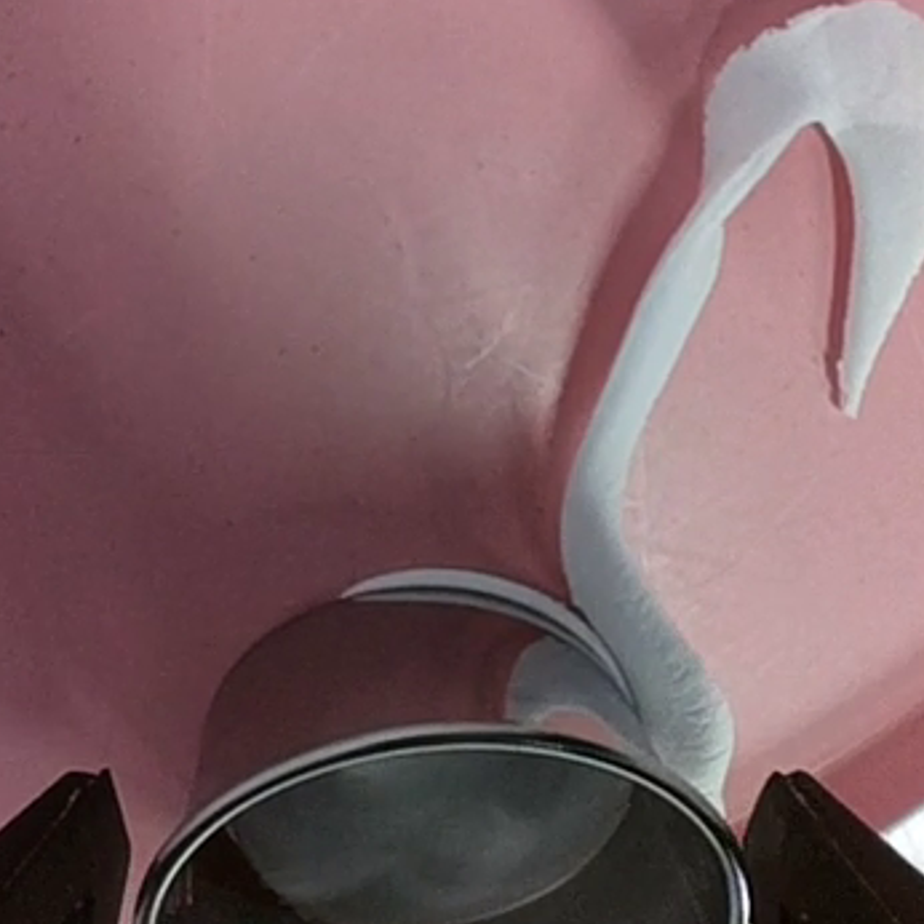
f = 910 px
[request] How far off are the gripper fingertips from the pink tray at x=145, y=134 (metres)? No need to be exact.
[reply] 0.08
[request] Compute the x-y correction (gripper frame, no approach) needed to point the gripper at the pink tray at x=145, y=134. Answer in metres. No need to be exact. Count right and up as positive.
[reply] (-0.03, 0.07)
